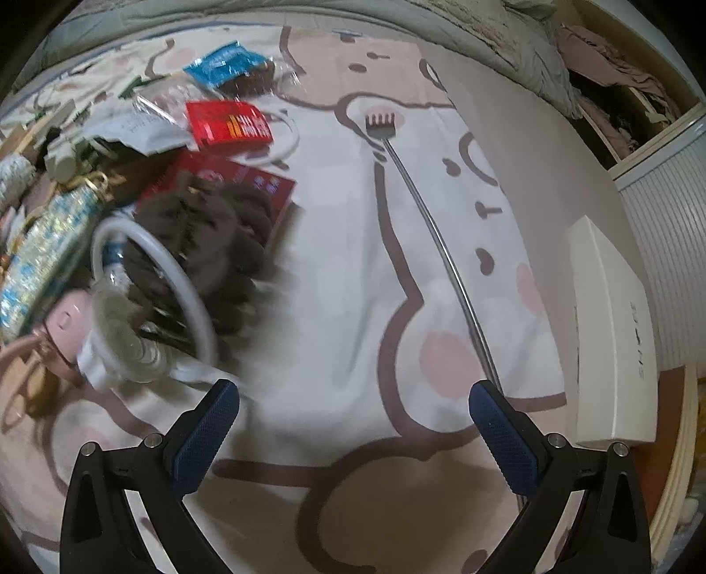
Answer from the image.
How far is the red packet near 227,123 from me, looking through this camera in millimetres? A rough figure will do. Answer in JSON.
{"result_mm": 149}

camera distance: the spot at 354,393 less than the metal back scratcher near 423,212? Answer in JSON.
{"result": true}

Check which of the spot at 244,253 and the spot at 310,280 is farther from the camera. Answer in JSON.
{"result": "spot at 310,280"}

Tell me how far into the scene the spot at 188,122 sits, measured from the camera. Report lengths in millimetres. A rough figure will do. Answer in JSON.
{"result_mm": 134}

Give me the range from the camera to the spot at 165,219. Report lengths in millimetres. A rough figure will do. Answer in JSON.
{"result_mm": 80}

